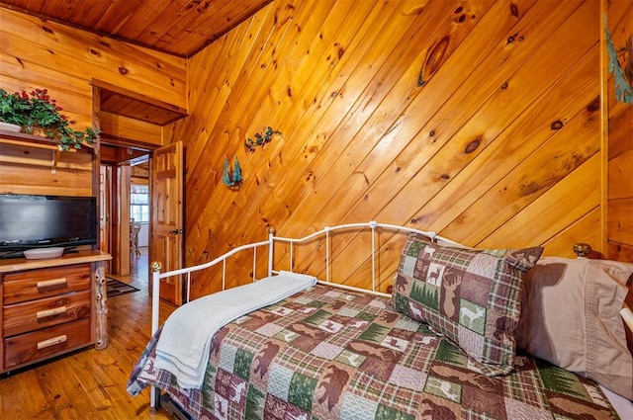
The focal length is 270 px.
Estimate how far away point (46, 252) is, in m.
1.824
